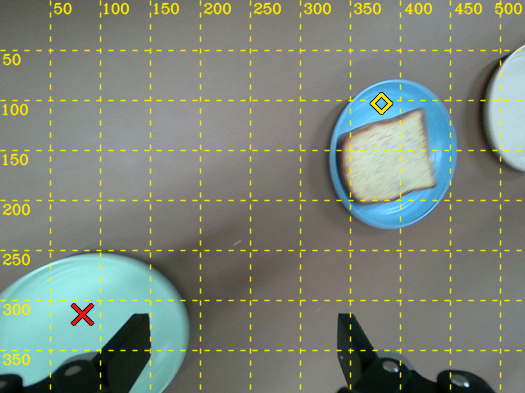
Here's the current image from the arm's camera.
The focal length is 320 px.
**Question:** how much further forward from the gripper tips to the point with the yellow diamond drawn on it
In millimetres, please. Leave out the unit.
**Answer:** 283

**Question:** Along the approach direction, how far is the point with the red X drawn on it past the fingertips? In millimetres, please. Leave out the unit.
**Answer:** 181

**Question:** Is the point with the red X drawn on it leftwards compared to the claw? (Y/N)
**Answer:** Y

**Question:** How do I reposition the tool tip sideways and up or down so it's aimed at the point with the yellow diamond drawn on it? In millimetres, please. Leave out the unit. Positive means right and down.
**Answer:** (+168, -170)

